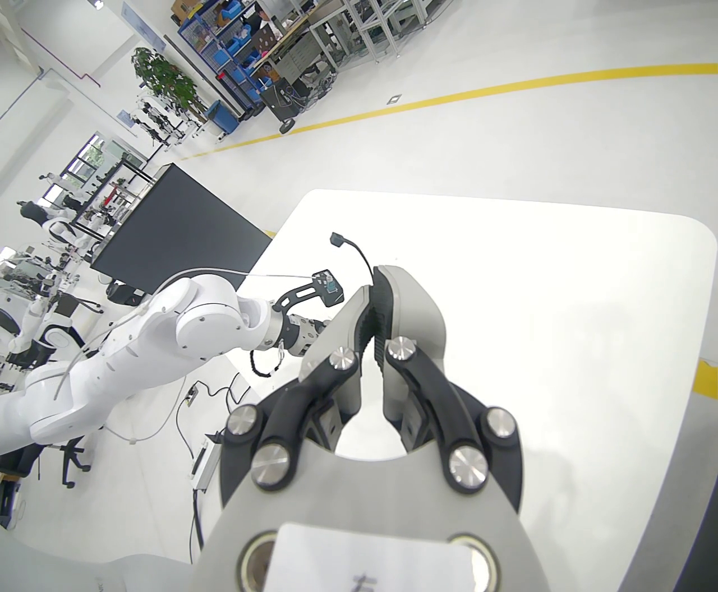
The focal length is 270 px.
### Report the point-to-point distance between the spot at pixel (171, 499) and the spot at pixel (504, 315). I need it in centimetres.
233 centimeters.

### What is the Euclidean distance between the spot at pixel (622, 295) and the spot at pixel (336, 161), in centimetres?
270 centimeters.

### What's the distance to the spot at pixel (622, 295) from the camera position, in centimetres?
35 centimeters.

### Give me the range from the camera to the spot at pixel (171, 499). I need it in centimetres.
156 centimeters.

### How far is the spot at pixel (285, 93) away from the spot at pixel (152, 61), in centimetres?
298 centimeters.

### Can you tell how far the spot at pixel (504, 315) is from the camera, in centimetres?
42 centimeters.

